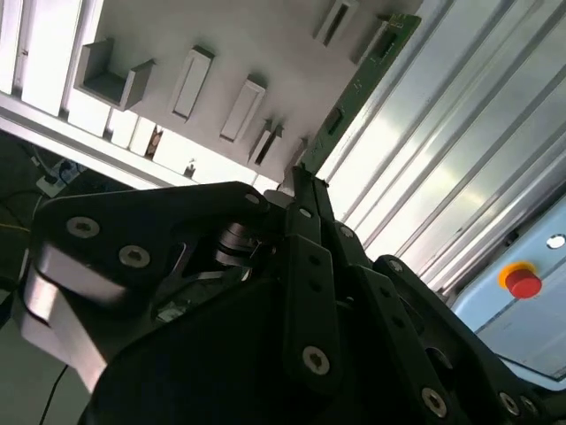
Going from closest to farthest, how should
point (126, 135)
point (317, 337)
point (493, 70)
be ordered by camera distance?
1. point (317, 337)
2. point (493, 70)
3. point (126, 135)

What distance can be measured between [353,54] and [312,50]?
1.27 inches

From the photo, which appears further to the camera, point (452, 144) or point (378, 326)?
point (452, 144)

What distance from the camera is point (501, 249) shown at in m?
0.36

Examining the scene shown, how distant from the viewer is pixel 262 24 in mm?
264

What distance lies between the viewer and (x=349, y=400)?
0.07 meters

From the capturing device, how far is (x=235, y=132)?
0.980 feet

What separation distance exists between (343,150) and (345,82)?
0.207 ft

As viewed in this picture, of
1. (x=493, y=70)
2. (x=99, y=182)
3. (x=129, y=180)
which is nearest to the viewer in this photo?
(x=493, y=70)

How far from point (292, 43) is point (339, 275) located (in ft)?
0.72

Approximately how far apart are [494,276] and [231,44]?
33.9cm

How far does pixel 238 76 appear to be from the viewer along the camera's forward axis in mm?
283

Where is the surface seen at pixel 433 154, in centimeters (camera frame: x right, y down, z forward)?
(14.2, -5.1, 32.5)

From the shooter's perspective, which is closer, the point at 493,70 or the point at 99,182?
the point at 493,70

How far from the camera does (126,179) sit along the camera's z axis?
0.34 m

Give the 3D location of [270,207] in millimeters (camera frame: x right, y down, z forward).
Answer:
(-4, -1, 125)

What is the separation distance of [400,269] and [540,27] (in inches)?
10.70

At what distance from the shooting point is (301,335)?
68 millimetres

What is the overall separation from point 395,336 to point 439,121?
10.97 inches

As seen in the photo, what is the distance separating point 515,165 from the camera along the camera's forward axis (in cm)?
33.0

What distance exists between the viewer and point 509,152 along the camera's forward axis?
0.32 m

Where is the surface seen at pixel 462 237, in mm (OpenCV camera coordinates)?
(194, 30, 374)

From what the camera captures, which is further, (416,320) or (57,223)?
(416,320)
